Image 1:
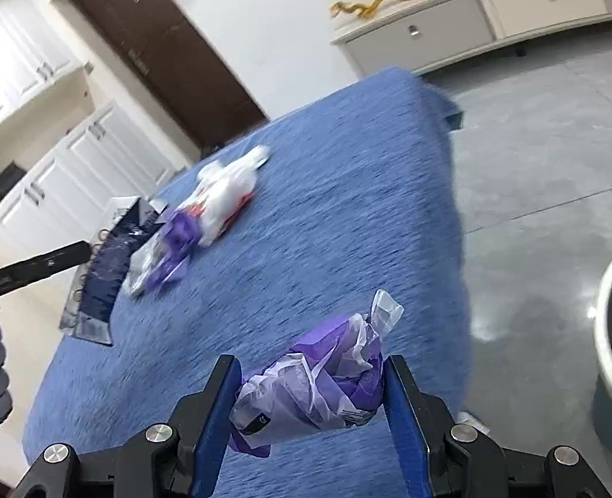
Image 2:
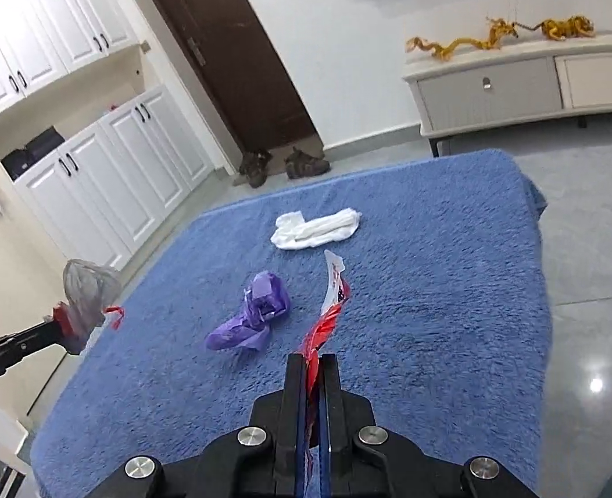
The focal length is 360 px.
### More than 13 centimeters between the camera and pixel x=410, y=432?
Yes

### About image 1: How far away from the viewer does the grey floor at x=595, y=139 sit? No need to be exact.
72 centimeters

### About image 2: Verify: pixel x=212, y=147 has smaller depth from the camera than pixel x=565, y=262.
No

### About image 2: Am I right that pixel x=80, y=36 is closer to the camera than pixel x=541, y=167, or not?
No

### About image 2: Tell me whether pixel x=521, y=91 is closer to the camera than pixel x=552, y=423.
No

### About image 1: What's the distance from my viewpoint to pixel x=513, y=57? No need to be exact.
124 centimeters

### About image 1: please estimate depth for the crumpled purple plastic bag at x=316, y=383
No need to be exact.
10 centimeters

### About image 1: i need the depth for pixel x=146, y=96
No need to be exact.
249 centimeters

